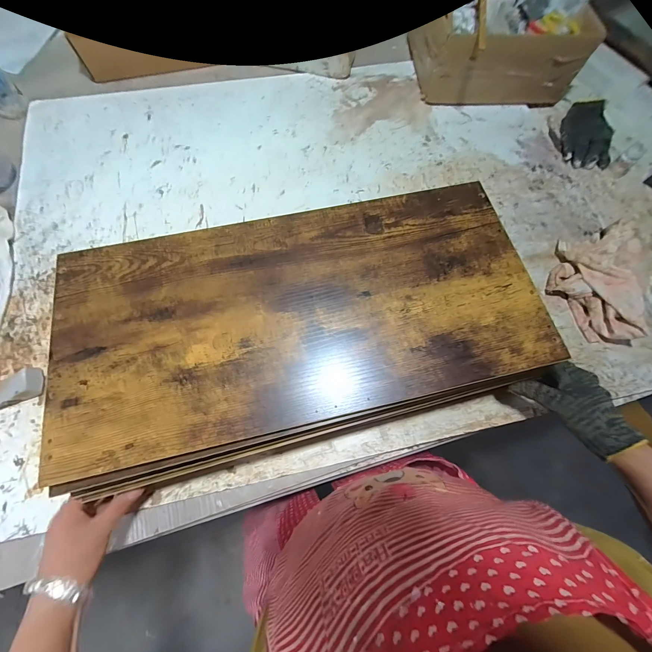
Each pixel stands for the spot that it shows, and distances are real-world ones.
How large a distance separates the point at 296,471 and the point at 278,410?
14.5 cm

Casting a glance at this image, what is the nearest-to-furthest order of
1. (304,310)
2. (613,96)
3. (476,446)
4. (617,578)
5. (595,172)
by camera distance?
(617,578) → (304,310) → (595,172) → (613,96) → (476,446)

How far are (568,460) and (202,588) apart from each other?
4.640 ft

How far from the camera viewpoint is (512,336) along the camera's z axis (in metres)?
0.359

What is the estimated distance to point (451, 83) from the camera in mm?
642

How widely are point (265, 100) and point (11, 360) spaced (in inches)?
27.26

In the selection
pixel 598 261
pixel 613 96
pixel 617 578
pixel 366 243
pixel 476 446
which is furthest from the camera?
pixel 476 446

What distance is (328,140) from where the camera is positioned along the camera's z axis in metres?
0.629

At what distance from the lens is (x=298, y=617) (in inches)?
7.57

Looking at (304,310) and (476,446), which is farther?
(476,446)

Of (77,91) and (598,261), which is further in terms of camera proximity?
(77,91)

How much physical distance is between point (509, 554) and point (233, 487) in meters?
0.340

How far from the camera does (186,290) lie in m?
0.371

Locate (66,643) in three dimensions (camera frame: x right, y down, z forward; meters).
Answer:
(-0.231, 0.283, 0.265)

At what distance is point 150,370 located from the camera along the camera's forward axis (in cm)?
33.5

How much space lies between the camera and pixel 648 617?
15.3 centimetres

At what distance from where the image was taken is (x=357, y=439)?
42.9cm

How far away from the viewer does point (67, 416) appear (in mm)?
318

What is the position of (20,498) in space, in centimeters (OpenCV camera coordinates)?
(-41.3, 23.4, 40.2)

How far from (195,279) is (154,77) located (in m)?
0.634

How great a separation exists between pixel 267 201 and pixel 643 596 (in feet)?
2.088

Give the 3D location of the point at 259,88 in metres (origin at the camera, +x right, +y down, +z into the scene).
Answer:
(-0.152, -0.542, 0.681)
